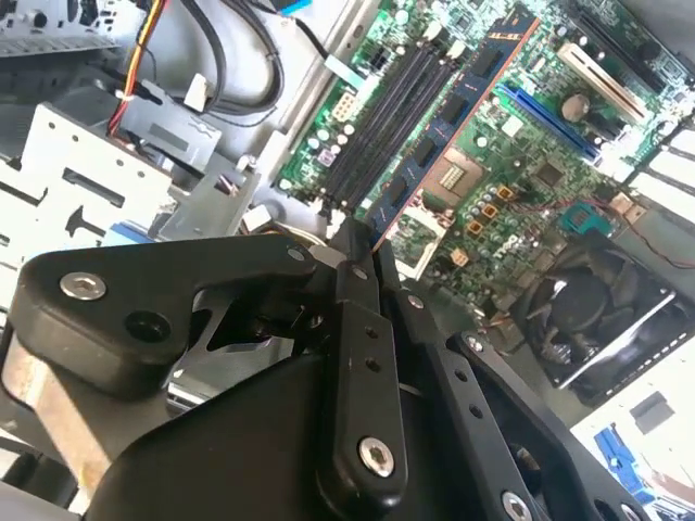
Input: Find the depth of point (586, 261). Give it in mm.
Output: It's roughly 310 mm from the lens.
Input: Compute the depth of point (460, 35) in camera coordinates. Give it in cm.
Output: It's 30.0 cm away.
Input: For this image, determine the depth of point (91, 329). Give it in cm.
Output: Its depth is about 6.3 cm.
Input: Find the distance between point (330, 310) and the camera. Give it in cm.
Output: It's roughly 10.1 cm from the lens.
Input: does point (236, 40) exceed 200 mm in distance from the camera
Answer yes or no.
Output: Yes.
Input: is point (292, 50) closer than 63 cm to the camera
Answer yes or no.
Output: Yes.
